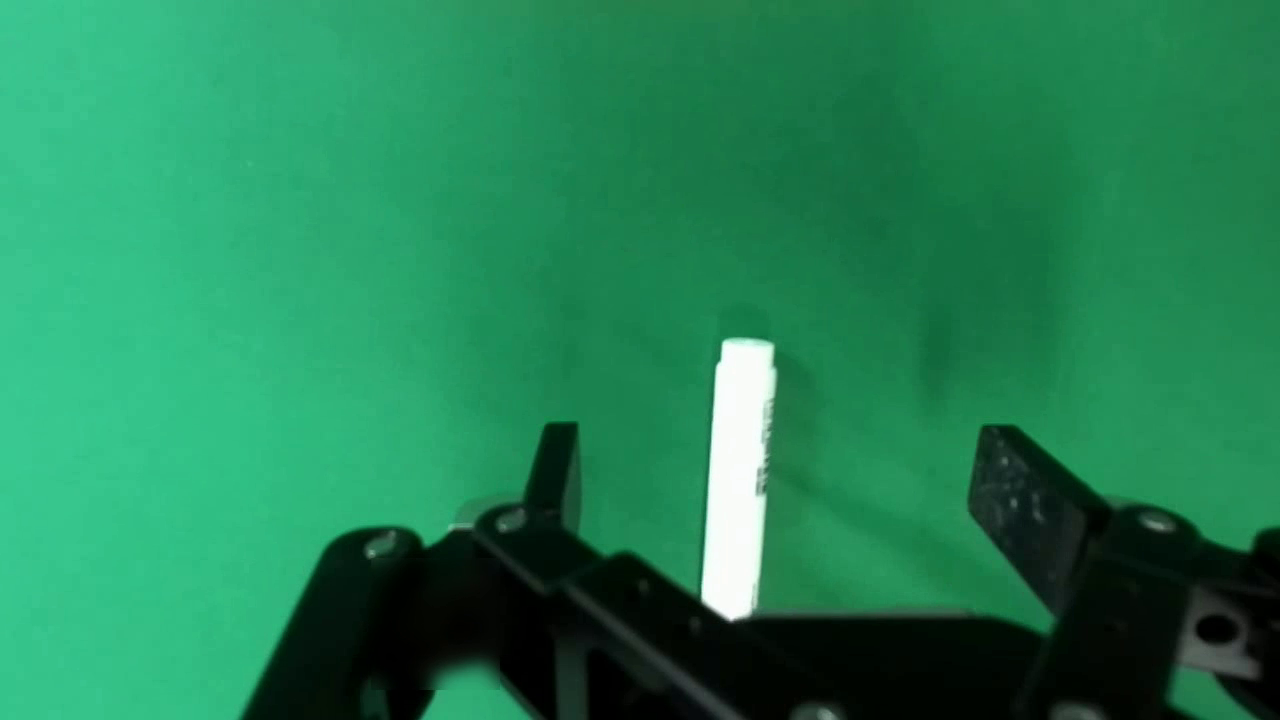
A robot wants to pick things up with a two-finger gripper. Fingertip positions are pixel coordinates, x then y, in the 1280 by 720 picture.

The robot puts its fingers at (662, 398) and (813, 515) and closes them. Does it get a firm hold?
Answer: No

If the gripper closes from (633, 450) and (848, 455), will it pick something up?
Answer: Yes

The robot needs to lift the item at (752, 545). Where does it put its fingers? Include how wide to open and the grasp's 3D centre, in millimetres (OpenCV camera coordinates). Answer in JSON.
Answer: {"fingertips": [[668, 467], [808, 474]], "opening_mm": 37, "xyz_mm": [25, 29, 195]}

